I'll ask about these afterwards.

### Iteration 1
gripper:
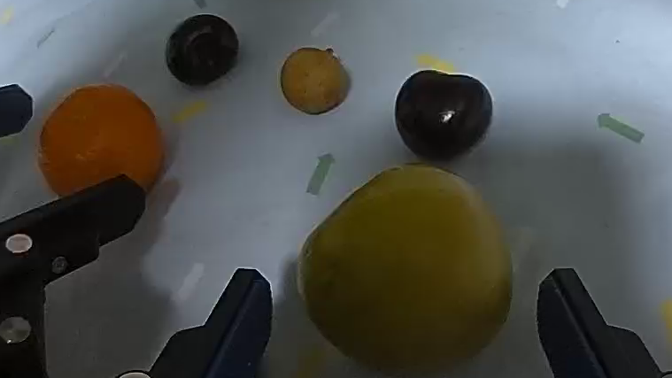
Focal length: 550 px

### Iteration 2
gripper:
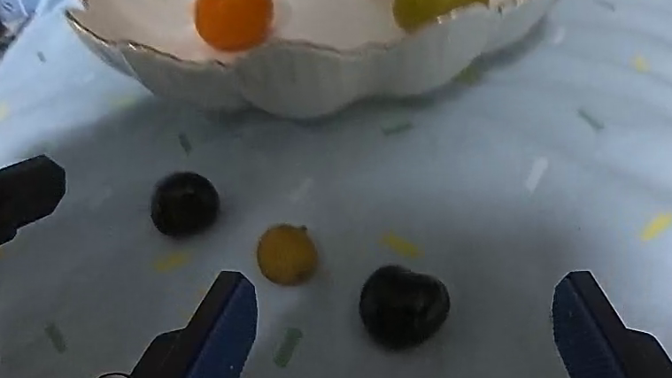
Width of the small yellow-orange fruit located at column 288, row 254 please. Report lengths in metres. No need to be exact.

0.02 m


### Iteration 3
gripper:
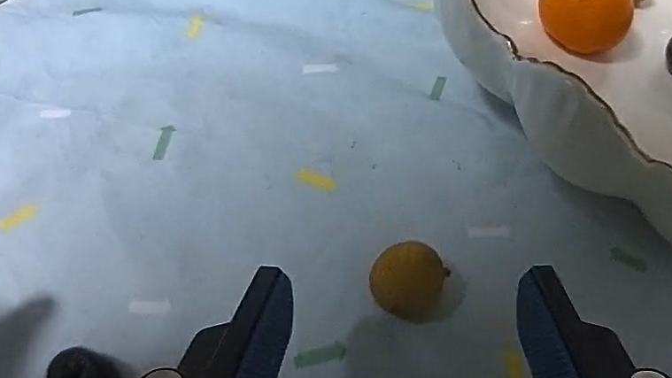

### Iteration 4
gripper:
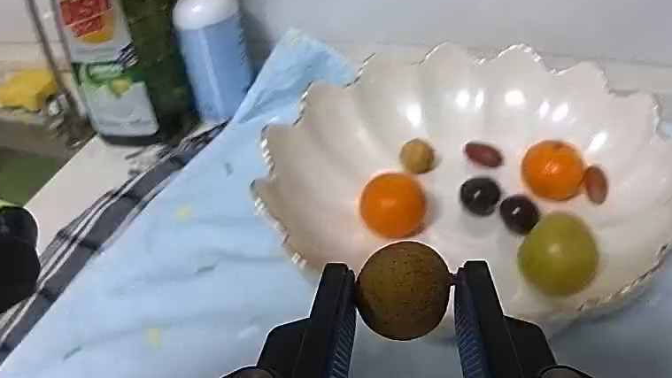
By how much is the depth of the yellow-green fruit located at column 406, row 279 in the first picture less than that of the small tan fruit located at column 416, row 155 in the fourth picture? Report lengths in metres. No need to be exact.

0.31 m

